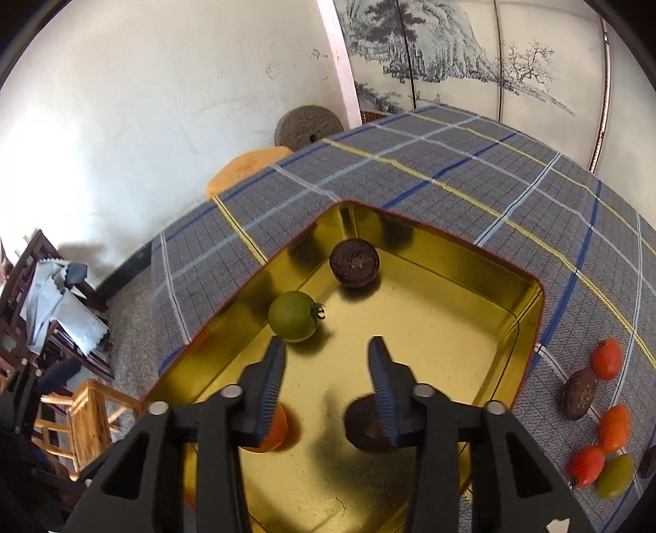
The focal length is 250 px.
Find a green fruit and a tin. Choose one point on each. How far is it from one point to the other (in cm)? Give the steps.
Green fruit: at (292, 315), depth ≈ 16.8 cm
Tin: at (463, 283), depth ≈ 17.8 cm
Offset in the image plane ≈ 13.2 cm
Depth offset = 17.8 − 16.8 = 1.0 cm
Total distance = √(offset in the image plane² + depth offset²) = √(13.2² + 1.0²) = 13.2 cm
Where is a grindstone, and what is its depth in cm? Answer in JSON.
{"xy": [307, 125], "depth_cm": 135.0}
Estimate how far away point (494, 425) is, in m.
0.05
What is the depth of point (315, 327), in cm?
17.6
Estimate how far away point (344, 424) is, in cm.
14.5
